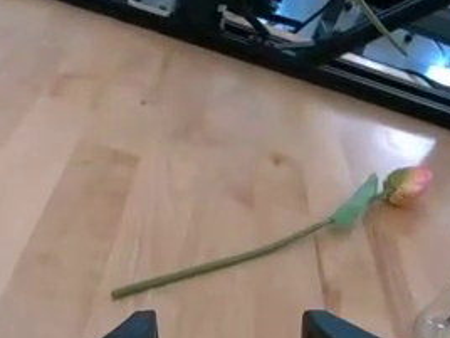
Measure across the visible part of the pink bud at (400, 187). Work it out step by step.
True size ≈ 4.4 cm
Opposite edges: (387, 201), (422, 167)
Apparent size = √((422 − 387)² + (201 − 167)²) = 49 px
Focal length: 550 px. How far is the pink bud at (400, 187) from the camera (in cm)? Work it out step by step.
Depth = focal length × true size / apparent size = 550 × 4.4 / 49 = 49.4 cm
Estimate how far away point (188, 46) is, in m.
0.639
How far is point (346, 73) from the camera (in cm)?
67.4
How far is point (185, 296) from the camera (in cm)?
32.1
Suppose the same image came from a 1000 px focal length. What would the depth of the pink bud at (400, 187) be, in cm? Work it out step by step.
Depth = focal length × true size / apparent size = 1000 × 4.4 / 49 = 89.8 cm
